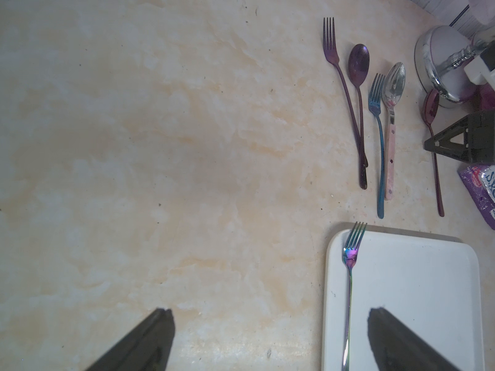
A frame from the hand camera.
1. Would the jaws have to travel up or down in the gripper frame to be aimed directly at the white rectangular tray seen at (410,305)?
down
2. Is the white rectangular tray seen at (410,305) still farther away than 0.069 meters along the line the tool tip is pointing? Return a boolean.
true
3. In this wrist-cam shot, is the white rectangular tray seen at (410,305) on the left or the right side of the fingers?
right
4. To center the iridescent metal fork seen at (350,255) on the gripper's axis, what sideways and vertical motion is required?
right by 0.117 meters, then down by 0.105 meters
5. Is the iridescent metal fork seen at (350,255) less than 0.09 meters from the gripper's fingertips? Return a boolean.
false
